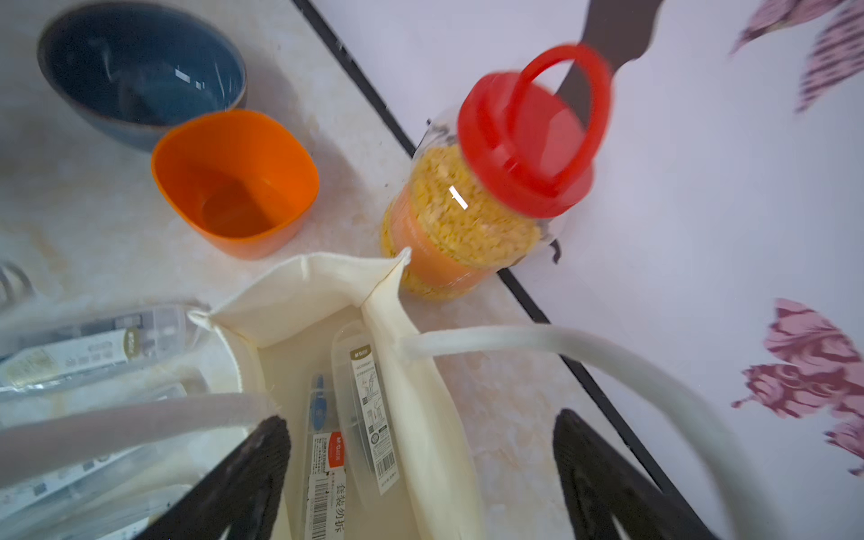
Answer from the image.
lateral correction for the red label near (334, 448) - left
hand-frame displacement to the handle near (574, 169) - 9.2cm right; 5.1cm up; 12.7cm forward
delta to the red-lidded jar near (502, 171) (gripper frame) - 4.9cm right; 5.0cm up; 13.1cm forward
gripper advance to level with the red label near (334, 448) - 9.6cm
